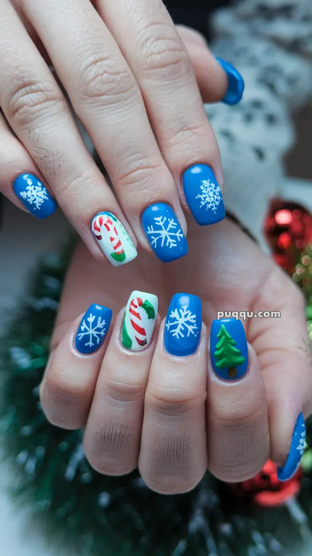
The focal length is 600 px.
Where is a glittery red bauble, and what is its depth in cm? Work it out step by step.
Pixel: (268, 487)
Endpoints: (232, 490), (299, 484)
Size in the image = sqrt((299 - 232)^2 + (490 - 484)^2) = 67 px
Physical size: about 2.5 cm
Depth = focal length * physical size / size in the image = 600 * 2.5 / 67 = 22.4 cm
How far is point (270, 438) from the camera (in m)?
0.187
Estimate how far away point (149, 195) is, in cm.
18.1
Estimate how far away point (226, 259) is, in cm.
23.1
